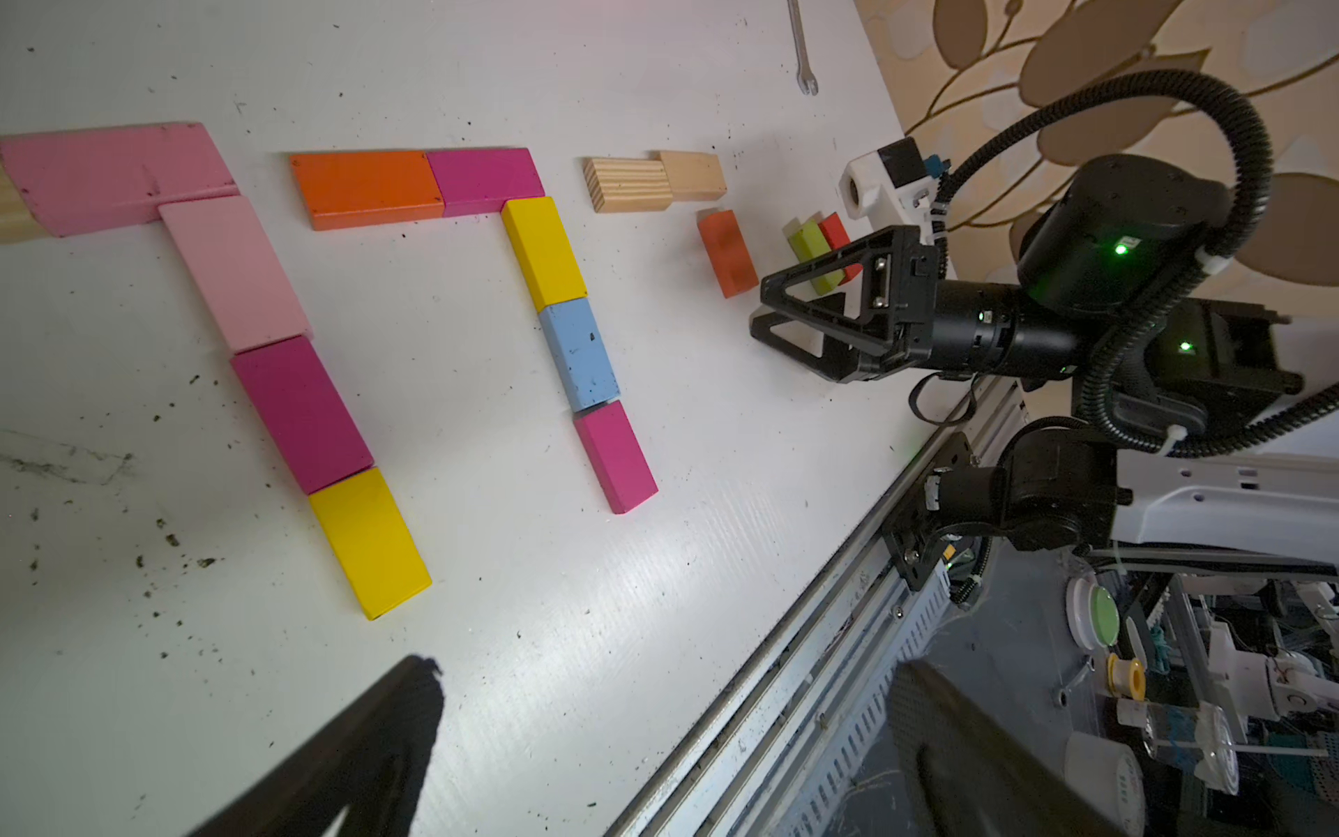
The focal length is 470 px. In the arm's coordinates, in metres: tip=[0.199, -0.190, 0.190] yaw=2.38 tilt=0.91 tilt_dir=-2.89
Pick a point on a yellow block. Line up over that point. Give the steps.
Yellow block: at (356, 510)
Where the gripper would land: (472, 606)
Gap right in the picture ≈ -0.056 m
Gap up in the picture ≈ 0.042 m
Picture right, in the arm's axes = (cos(yaw), sin(yaw)) = (cos(2.38), sin(2.38)) = (-0.724, 0.690)
Picture up, in the arm's axes = (-sin(yaw), cos(yaw)) = (-0.690, -0.724)
Move = gap right · picture right + gap up · picture up = -0.056 · (-0.724, 0.690) + 0.042 · (-0.690, -0.724) = (0.012, -0.069) m
Target = tip + move = (0.199, -0.190) + (0.012, -0.069) = (0.211, -0.259) m
Length of the move = √(0.012² + (-0.069)²) = 0.070 m
Lined up already (within 0.02 m)? 0.070 ≥ 0.02, so no
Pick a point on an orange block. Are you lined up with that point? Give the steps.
Orange block: at (360, 187)
Where the gripper would land: (472, 606)
Gap right in the picture ≈ -0.075 m
Gap up in the picture ≈ 0.186 m
Picture right, in the arm's axes = (cos(yaw), sin(yaw)) = (cos(2.38), sin(2.38)) = (-0.724, 0.690)
Picture up, in the arm's axes = (-sin(yaw), cos(yaw)) = (-0.690, -0.724)
Move = gap right · picture right + gap up · picture up = -0.075 · (-0.724, 0.690) + 0.186 · (-0.690, -0.724) = (-0.074, -0.186) m
Target = tip + move = (0.199, -0.190) + (-0.074, -0.186) = (0.125, -0.376) m
Length of the move = √((-0.074)² + (-0.186)²) = 0.200 m
Lined up (within 0.02 m)? 0.200 ≥ 0.02, so no
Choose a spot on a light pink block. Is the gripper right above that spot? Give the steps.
Light pink block: at (114, 176)
Where the gripper would land: (472, 606)
Gap right in the picture ≈ -0.152 m
Gap up in the picture ≈ 0.156 m
Picture right, in the arm's axes = (cos(yaw), sin(yaw)) = (cos(2.38), sin(2.38)) = (-0.724, 0.690)
Picture up, in the arm's axes = (-sin(yaw), cos(yaw)) = (-0.690, -0.724)
Move = gap right · picture right + gap up · picture up = -0.152 · (-0.724, 0.690) + 0.156 · (-0.690, -0.724) = (0.002, -0.218) m
Target = tip + move = (0.199, -0.190) + (0.002, -0.218) = (0.201, -0.408) m
Length of the move = √(0.002² + (-0.218)²) = 0.218 m
Lined up (within 0.02 m)? 0.218 ≥ 0.02, so no
